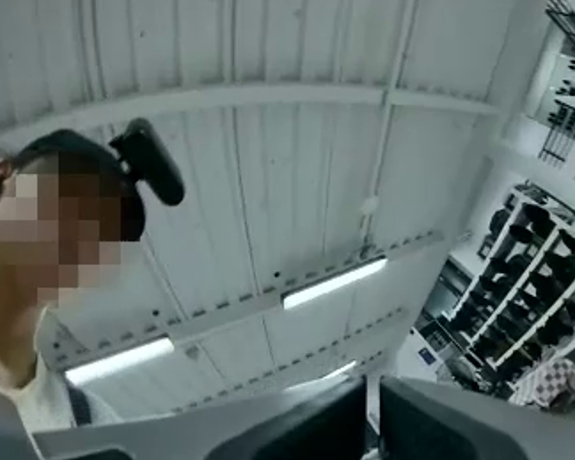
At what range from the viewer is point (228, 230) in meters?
2.269

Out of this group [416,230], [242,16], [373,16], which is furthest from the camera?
[416,230]

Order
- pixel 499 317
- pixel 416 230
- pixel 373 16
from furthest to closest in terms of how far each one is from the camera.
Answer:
1. pixel 416 230
2. pixel 499 317
3. pixel 373 16

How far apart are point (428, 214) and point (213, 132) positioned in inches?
112.22

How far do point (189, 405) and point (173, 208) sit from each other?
10.854 ft

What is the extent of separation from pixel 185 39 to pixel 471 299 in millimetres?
3647

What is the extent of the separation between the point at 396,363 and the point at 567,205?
17.865 feet

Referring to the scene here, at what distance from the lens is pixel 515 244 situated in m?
2.100

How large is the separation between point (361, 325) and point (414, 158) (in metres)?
3.112

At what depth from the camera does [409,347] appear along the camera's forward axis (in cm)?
595.8

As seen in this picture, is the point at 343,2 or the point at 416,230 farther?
the point at 416,230

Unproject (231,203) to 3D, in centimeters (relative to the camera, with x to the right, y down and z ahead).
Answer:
(-43.3, -20.4, 214.1)

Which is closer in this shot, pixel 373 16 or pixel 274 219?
pixel 373 16

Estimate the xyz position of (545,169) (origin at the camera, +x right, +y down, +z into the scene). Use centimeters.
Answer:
(262.9, -70.5, 193.0)

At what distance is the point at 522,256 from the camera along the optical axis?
2033 millimetres

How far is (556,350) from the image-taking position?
1669 millimetres

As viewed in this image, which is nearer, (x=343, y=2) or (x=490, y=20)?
(x=343, y=2)

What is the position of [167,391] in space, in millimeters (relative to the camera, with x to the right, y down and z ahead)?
(-1691, 2057, 3274)

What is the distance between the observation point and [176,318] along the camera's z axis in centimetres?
262.1

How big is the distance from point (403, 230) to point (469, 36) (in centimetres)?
237.5

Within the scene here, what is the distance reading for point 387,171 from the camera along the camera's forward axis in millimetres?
2549

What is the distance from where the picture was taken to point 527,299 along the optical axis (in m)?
1.930

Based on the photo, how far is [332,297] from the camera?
11.540 feet
